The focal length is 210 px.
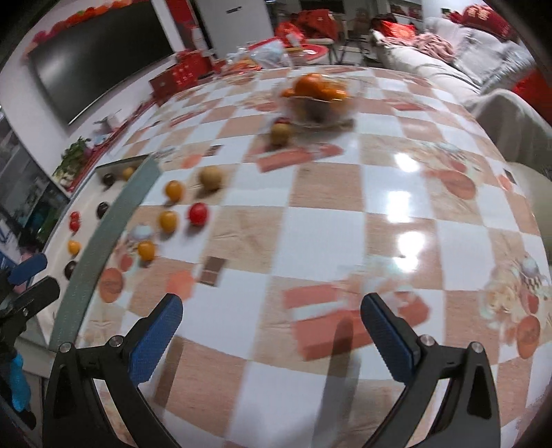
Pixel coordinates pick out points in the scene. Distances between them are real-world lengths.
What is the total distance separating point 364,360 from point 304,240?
98mm

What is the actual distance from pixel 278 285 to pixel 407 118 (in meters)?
0.295

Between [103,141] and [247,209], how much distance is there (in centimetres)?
219.0

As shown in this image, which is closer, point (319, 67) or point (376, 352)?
point (376, 352)

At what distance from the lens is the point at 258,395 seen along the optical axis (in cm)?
10.7

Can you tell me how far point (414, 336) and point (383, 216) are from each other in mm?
113

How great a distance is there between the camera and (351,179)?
7.24 inches

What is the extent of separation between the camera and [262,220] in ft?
0.591

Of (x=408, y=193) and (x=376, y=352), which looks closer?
(x=376, y=352)

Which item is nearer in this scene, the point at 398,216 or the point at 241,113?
the point at 398,216

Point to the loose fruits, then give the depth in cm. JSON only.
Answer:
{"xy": [198, 213], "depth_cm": 18.0}

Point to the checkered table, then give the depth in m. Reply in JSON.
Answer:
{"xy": [379, 207], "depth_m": 0.161}

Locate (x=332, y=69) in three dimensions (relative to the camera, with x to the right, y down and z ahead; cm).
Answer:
(14.3, -38.3, 36.2)

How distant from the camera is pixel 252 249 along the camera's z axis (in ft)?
0.548

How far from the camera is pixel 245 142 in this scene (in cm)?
25.6

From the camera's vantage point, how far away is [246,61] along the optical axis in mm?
759

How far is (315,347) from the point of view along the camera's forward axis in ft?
0.387

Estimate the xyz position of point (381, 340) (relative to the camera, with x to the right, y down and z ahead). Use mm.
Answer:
(52, 49, 80)

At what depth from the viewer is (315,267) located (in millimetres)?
147
